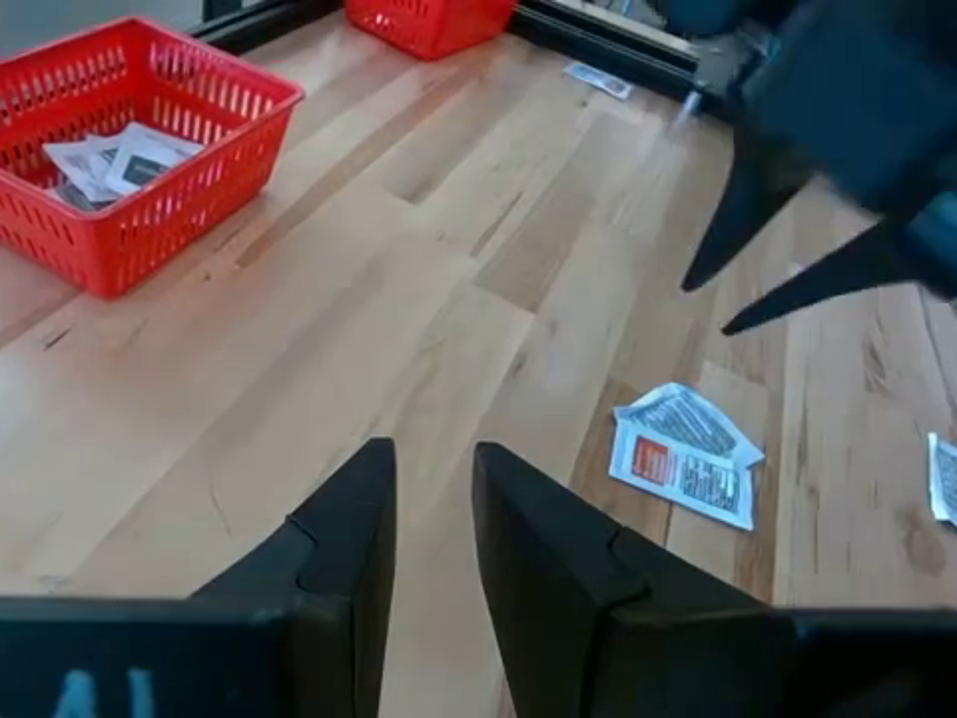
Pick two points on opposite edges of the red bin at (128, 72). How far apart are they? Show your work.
True size ≈ 12.1 cm
Edge pixels: (47, 46), (192, 239)
Apparent size = √((192 - 47)² + (239 - 46)²) = 241 px
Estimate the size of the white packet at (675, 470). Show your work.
True size ≈ 6.5 cm
Edge pixels: (614, 447), (753, 501)
Apparent size = √((753 - 614)² + (501 - 447)²) = 149 px
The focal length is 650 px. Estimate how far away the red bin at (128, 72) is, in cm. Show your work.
Depth = focal length · true size / apparent size = 650 · 12.1 / 241 = 32.6 cm
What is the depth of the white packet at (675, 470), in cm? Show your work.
Depth = focal length · true size / apparent size = 650 · 6.5 / 149 = 28.4 cm
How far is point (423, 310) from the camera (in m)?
0.32
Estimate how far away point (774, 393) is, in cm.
33.2
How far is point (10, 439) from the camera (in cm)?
23.2
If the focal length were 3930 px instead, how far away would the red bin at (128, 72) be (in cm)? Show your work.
Depth = focal length · true size / apparent size = 3930 · 12.1 / 241 = 197.3 cm
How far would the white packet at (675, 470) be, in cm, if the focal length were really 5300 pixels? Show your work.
Depth = focal length · true size / apparent size = 5300 · 6.5 / 149 = 231.2 cm
